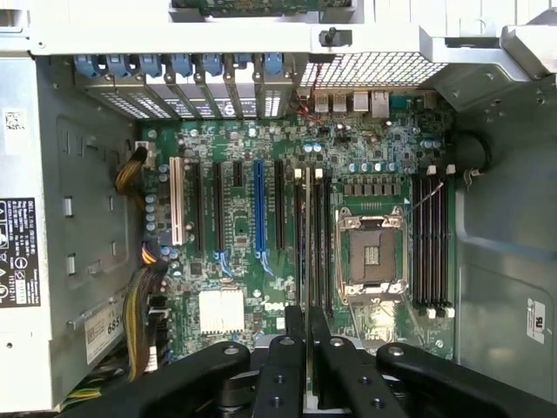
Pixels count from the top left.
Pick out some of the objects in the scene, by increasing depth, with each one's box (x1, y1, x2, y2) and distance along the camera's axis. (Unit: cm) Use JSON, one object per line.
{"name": "black yellow cable bundle", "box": [123, 248, 167, 381], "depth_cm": 27.3}
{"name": "black yellow cable bundle", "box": [115, 146, 148, 208], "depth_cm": 27.8}
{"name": "white expansion slot", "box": [170, 158, 185, 246], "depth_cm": 33.1}
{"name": "black memory slot", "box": [212, 162, 225, 252], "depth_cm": 33.8}
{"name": "black memory slot", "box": [191, 163, 205, 252], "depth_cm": 34.0}
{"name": "black memory slot", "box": [232, 161, 244, 187], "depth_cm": 34.1}
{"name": "black memory slot", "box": [274, 161, 285, 250], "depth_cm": 34.2}
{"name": "blue expansion slot", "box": [254, 160, 266, 258], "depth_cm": 34.4}
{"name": "black memory slot", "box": [294, 180, 304, 305], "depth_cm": 34.9}
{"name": "green motherboard", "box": [142, 95, 454, 360], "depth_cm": 35.2}
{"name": "black memory slot", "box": [312, 179, 323, 307], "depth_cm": 35.4}
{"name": "black memory slot", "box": [323, 175, 333, 318], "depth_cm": 35.5}
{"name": "black memory slot", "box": [440, 184, 449, 306], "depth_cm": 35.7}
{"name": "black memory slot", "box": [433, 178, 444, 307], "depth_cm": 35.7}
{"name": "black memory slot", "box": [424, 177, 433, 306], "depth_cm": 35.8}
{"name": "black memory slot", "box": [413, 176, 425, 306], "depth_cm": 36.1}

